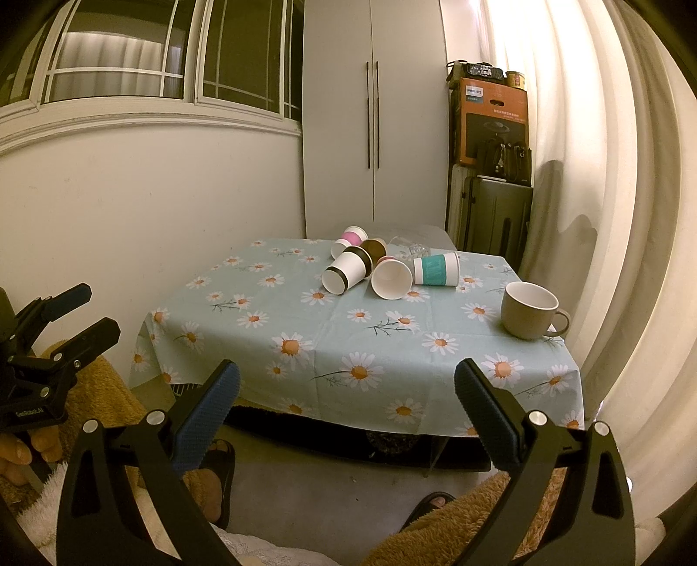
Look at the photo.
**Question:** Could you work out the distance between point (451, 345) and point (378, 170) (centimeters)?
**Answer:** 156.8 cm.

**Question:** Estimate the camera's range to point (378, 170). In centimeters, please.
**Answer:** 166.3 cm.

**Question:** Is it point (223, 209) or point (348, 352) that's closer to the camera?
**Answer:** Point (348, 352).

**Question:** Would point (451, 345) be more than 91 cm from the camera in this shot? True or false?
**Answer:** False.

